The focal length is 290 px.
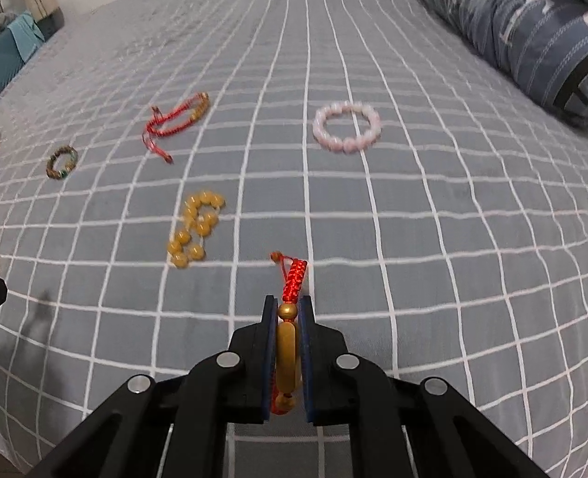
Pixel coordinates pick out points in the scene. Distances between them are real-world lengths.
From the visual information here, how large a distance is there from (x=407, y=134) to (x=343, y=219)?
126mm

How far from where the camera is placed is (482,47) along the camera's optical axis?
406mm

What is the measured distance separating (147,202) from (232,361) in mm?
184

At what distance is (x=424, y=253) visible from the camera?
186mm

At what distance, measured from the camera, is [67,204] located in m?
0.213

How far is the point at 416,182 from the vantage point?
0.217 metres

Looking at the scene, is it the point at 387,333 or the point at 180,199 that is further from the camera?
the point at 180,199

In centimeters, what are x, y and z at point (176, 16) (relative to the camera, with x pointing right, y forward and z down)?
(-32.7, 56.5, -61.8)

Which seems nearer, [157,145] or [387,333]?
[387,333]

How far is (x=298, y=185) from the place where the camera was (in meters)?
0.216

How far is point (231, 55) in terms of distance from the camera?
0.376 m

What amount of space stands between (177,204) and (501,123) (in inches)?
14.49

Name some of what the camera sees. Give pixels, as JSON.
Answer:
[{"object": "red braided cord bracelet", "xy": [289, 304]}]

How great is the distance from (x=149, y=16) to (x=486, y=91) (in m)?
0.903

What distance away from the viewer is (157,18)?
58.1cm

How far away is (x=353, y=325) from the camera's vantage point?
164 mm

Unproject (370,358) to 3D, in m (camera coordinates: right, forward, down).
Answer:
(0.045, 0.152, 0.070)

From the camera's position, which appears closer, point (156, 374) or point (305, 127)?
point (156, 374)
